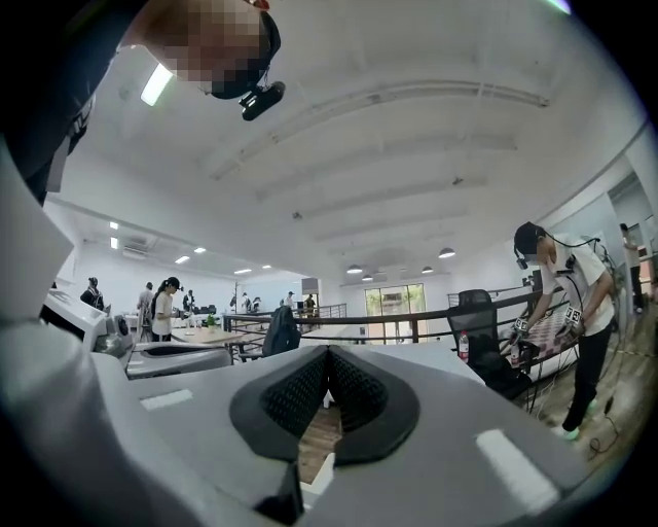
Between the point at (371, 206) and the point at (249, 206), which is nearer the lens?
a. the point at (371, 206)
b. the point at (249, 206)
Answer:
b. the point at (249, 206)
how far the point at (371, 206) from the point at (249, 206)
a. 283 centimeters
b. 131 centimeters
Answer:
a. 283 centimeters
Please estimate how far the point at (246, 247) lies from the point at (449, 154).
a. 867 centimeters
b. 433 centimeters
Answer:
b. 433 centimeters
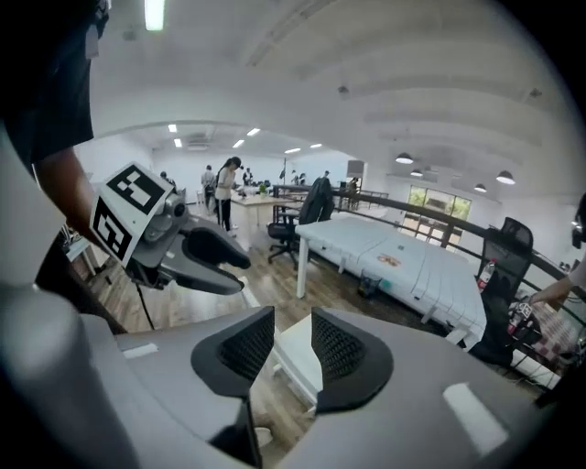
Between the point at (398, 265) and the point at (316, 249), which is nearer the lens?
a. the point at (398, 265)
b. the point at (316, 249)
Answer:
a. the point at (398, 265)
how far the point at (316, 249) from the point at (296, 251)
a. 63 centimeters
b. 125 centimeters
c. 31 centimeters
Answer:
c. 31 centimeters
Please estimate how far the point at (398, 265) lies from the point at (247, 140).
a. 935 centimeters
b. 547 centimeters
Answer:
b. 547 centimeters
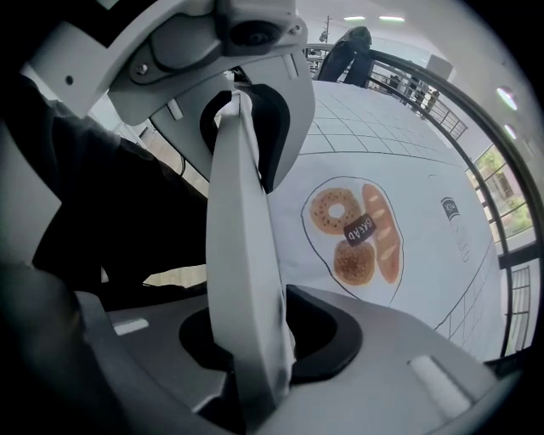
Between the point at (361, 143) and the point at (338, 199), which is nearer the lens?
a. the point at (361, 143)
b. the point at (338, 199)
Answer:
b. the point at (338, 199)
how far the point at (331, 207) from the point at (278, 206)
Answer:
6 centimeters
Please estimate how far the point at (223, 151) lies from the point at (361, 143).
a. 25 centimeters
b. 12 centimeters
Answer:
a. 25 centimeters
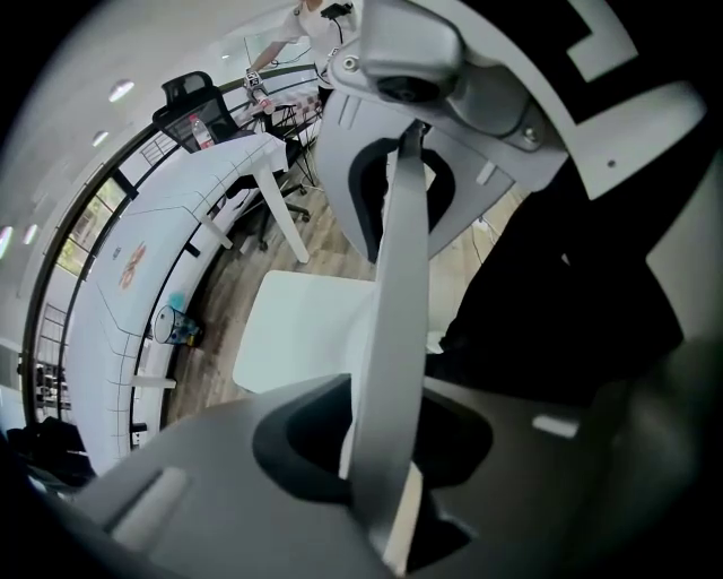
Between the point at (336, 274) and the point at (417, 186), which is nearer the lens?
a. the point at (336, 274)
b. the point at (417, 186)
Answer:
b. the point at (417, 186)
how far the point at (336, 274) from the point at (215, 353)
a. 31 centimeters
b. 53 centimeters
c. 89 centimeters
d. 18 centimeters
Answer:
c. 89 centimeters
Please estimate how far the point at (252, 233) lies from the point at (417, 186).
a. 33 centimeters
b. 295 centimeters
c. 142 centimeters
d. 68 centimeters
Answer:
c. 142 centimeters
